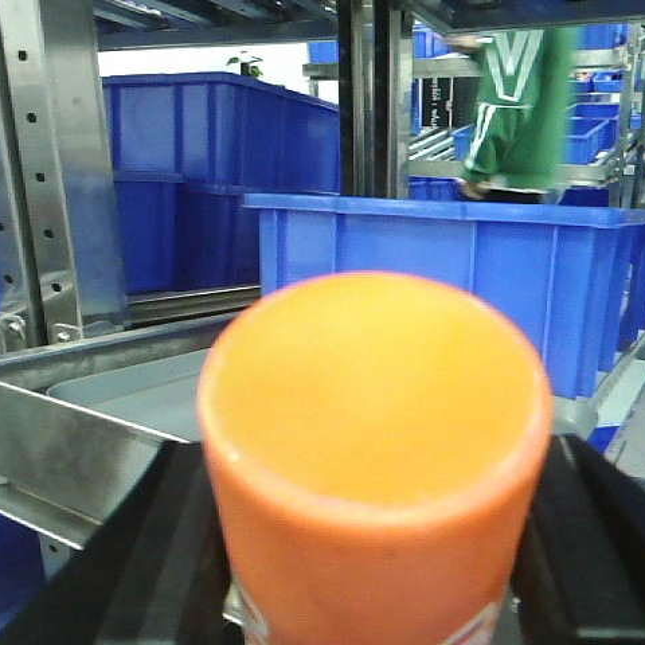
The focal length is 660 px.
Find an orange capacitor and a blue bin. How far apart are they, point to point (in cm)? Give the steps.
Orange capacitor: pixel (375, 403), depth ≈ 8.2 cm
Blue bin: pixel (456, 269), depth ≈ 56.9 cm
Difference across the image ≈ 8.9 cm
Depth difference = 56.9 - 8.2 = 48.7 cm
Total distance = √(difference across the image² + depth difference²) = √(8.9² + 48.7²) = 49.5 cm
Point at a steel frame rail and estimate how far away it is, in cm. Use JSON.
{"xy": [53, 430], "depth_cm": 46.5}
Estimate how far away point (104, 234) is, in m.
0.62
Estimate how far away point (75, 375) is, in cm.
58.4
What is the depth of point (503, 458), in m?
0.08
